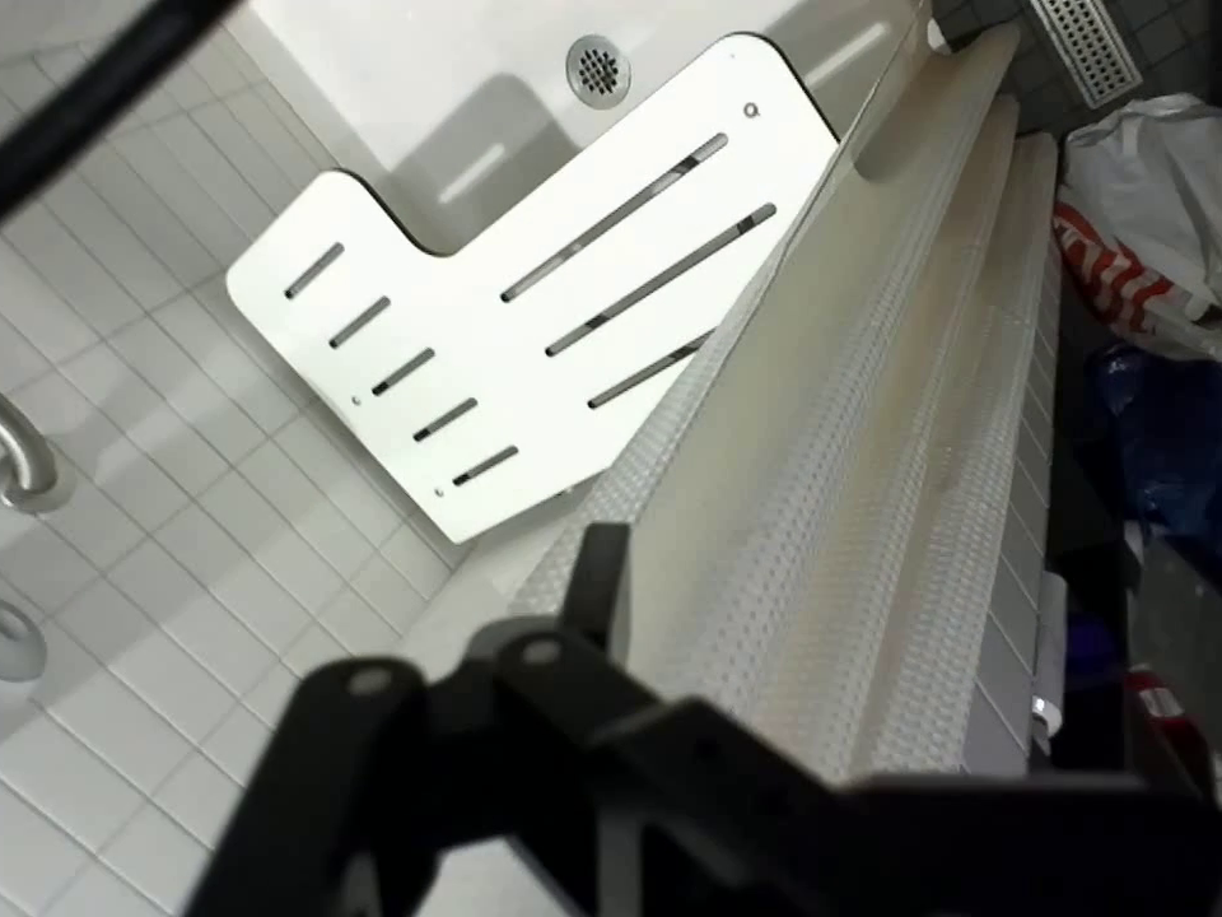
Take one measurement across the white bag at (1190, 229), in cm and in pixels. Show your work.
Real span: about 37.0 cm
Edges: (1178, 358), (1203, 103)
Span in the image = sqrt((1203 - 1178)^2 + (358 - 103)^2) = 256 px
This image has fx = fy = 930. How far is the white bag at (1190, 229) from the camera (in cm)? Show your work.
Depth = focal length * real span / span in the image = 930 * 37.0 / 256 = 134.4 cm
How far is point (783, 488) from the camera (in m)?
0.498
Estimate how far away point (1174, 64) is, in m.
1.401
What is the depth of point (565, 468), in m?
1.421
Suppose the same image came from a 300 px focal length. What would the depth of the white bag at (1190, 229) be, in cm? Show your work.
Depth = focal length * real span / span in the image = 300 * 37.0 / 256 = 43.4 cm
